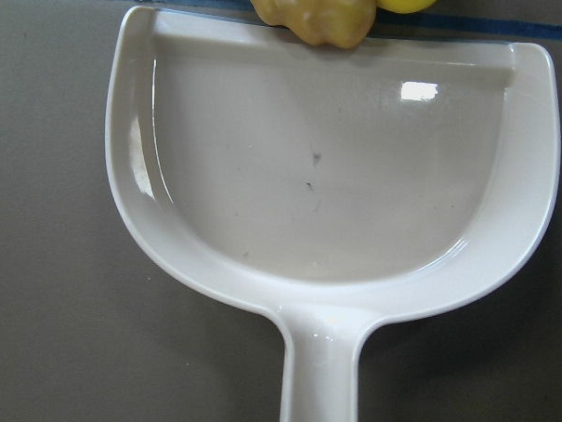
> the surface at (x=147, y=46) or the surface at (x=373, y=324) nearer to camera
The surface at (x=373, y=324)
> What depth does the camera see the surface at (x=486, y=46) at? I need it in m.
Approx. 0.261 metres
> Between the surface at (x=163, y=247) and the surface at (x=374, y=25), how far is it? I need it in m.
Approx. 0.181 metres
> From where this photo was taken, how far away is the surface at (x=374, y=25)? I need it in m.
Approx. 0.264 metres
